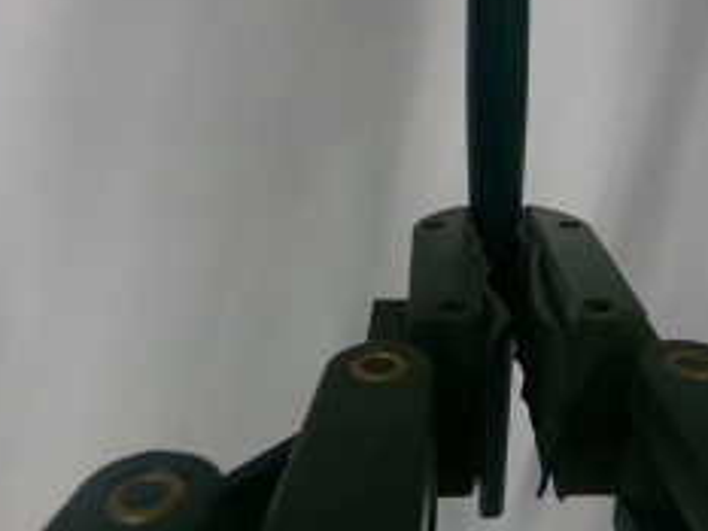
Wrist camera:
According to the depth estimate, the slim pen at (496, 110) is 81 mm from the camera.
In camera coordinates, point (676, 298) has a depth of 144 mm.
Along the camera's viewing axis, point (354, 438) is 63 mm out.
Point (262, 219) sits 167 mm from the camera.
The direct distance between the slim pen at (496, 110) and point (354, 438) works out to 44 mm.
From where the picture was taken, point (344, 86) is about 165 mm away.
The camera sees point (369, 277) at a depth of 160 mm.
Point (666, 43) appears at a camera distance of 148 mm.
